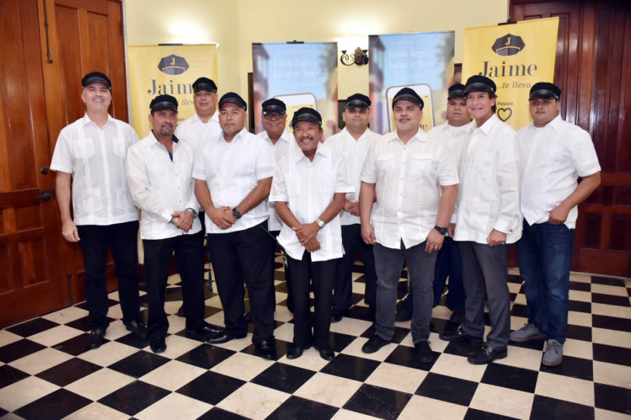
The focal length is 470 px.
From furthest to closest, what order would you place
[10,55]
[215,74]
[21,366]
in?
[215,74] > [10,55] > [21,366]

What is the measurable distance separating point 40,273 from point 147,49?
87.7 inches

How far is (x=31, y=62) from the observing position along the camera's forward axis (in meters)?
3.72

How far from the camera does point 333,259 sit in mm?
2963

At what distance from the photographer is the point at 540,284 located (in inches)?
126

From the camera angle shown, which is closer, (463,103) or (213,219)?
(213,219)

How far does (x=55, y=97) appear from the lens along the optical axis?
389 cm

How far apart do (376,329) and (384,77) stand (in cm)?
258

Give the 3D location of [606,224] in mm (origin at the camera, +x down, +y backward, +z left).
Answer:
(148, -4848, -3018)

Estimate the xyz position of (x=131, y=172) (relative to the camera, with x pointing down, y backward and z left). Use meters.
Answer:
(-0.25, -3.10, 1.22)

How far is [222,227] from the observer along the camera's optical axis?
9.97 ft

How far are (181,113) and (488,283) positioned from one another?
3.25 metres

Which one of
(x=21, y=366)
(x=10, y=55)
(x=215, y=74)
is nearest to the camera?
(x=21, y=366)

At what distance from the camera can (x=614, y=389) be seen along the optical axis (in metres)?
2.62

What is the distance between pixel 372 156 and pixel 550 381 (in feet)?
5.54

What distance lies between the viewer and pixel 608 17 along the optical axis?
181 inches

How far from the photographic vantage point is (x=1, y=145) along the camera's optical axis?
359 cm

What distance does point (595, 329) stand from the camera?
11.4ft

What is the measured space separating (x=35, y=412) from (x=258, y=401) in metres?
1.16

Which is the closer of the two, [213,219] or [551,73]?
[213,219]

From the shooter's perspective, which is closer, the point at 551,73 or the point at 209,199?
the point at 209,199

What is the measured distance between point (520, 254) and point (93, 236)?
2960 millimetres

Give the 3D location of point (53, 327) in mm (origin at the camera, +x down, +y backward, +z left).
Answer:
(917, -3641, 2037)
